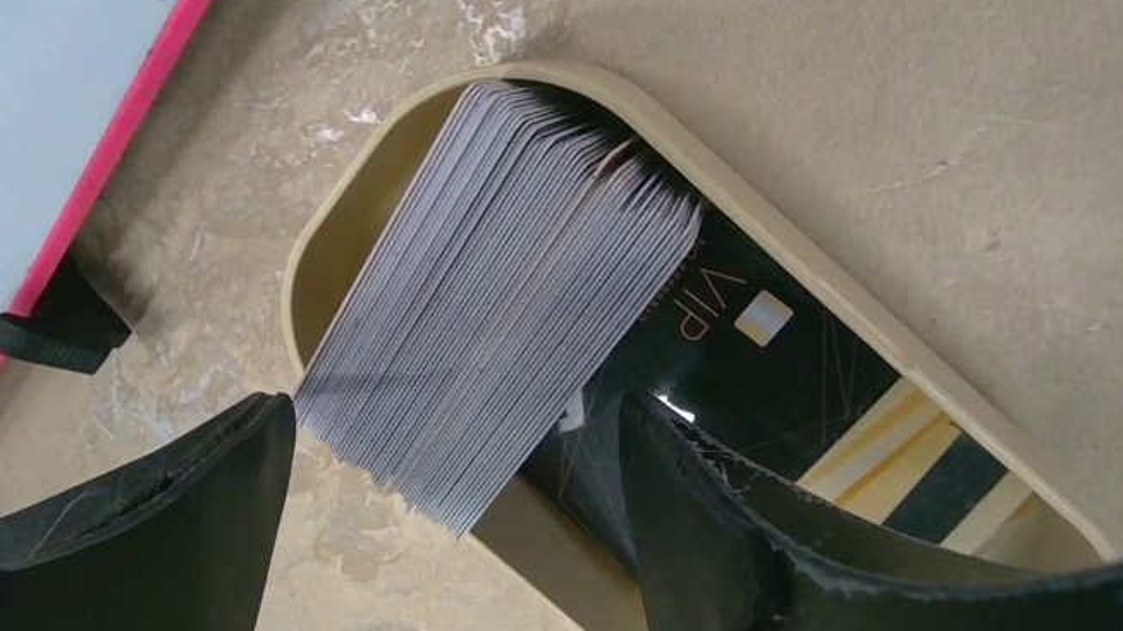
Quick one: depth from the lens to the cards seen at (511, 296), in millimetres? It's roughly 135 mm from the lens.
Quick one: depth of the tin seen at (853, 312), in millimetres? It's roughly 138 mm from the lens.
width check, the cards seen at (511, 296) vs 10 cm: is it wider no
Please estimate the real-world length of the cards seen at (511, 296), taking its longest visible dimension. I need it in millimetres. Best guess, 87 mm.
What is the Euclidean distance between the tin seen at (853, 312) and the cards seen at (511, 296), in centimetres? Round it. The distance is about 6 cm.
